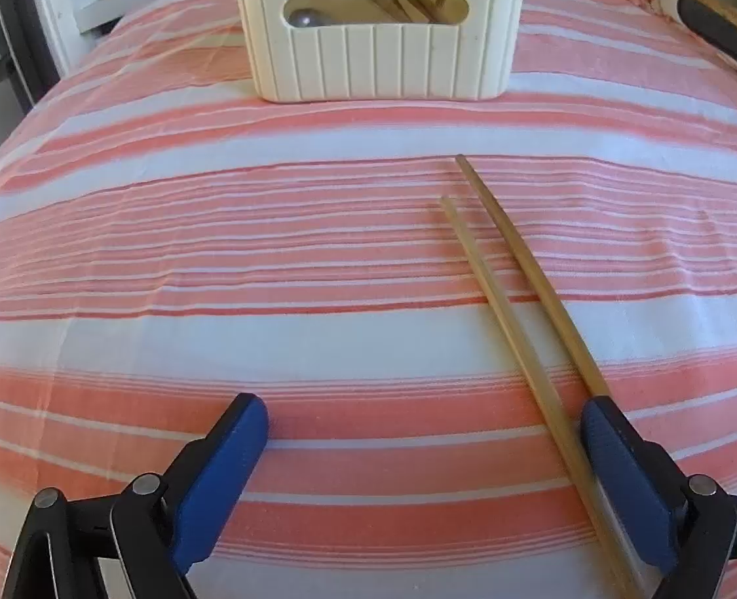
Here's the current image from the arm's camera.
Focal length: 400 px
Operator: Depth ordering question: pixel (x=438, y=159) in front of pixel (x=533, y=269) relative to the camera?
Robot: No.
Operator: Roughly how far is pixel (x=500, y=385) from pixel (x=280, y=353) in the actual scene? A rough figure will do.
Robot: Somewhere around 69 mm.
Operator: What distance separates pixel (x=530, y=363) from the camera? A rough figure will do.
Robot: It's about 117 mm away.
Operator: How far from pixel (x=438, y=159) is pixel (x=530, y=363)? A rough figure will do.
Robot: It's about 105 mm.
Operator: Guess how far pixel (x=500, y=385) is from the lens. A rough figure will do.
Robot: It's 116 mm away.
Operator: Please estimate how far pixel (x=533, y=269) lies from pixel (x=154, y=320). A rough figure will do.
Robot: They're about 141 mm apart.
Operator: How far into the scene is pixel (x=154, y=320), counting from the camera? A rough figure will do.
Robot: It's about 139 mm away.
